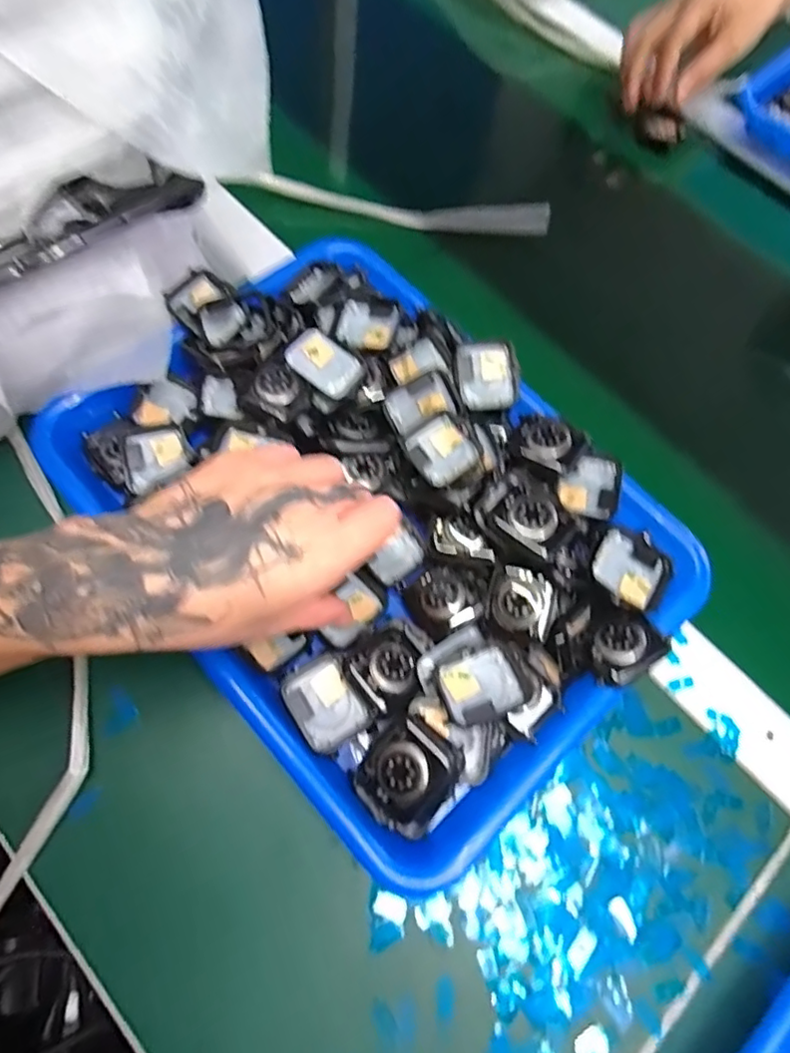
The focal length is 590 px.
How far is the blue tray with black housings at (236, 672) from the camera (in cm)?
34.4
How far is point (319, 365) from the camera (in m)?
0.339
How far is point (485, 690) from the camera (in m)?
0.295
